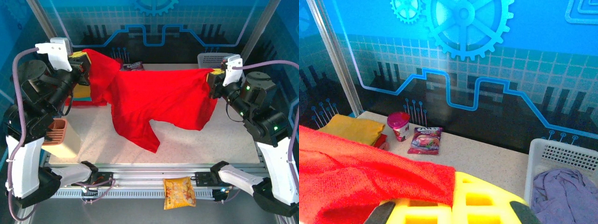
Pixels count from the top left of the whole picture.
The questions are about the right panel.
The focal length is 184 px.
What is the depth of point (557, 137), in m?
0.647
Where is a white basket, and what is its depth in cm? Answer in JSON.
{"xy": [532, 158], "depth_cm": 57.9}
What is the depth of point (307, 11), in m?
0.711
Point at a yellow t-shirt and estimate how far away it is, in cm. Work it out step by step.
Pixel: (353, 128)
Edges: (329, 122), (385, 136)
Apparent size = sqrt((385 - 329)^2 + (136 - 122)^2) = 58 px
Real size ≈ 24.7 cm
Depth = focal length * real size / apparent size = 184 * 24.7 / 58 = 78.4 cm
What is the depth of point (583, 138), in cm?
60.9
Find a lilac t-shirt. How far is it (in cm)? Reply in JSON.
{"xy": [560, 189], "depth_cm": 56.5}
